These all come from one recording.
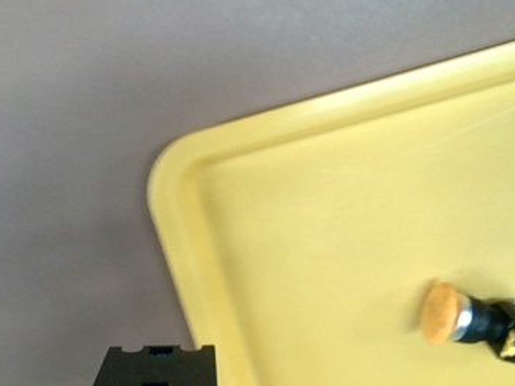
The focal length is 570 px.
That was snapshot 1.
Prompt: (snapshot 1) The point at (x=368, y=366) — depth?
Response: 38.1 centimetres.

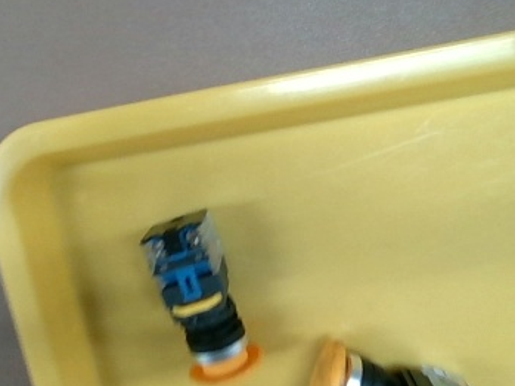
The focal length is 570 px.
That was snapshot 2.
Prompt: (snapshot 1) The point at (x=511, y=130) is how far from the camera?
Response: It's roughly 34.3 centimetres from the lens.

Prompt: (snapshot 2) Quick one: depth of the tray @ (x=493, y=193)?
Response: Somewhere near 28.5 centimetres.

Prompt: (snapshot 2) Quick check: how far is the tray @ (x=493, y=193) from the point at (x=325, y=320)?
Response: The distance is about 10.1 centimetres.

